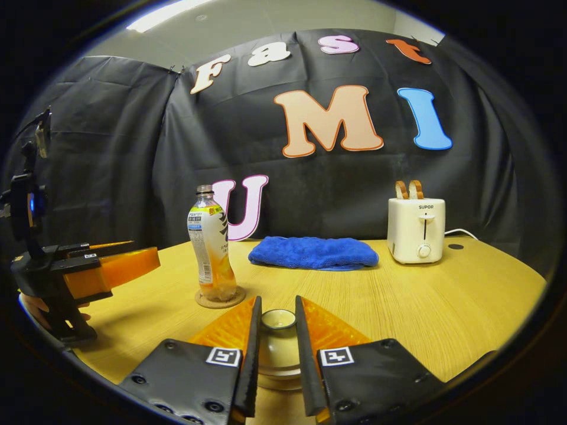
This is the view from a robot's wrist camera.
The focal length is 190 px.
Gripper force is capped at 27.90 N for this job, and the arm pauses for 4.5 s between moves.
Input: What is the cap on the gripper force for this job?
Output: The gripper force is capped at 27.90 N.
Input: Estimate, in the real 3D scene, the distance from the white toaster at (416, 229) to the surface at (331, 123). Roughly is fine. Answer in a sentence.
Output: Measured point to point, the white toaster at (416, 229) and the surface at (331, 123) are 20in apart.
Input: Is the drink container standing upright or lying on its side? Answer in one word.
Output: Upright
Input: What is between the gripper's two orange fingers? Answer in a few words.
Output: A round, pale-coloured object
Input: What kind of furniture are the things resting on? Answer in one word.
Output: Table
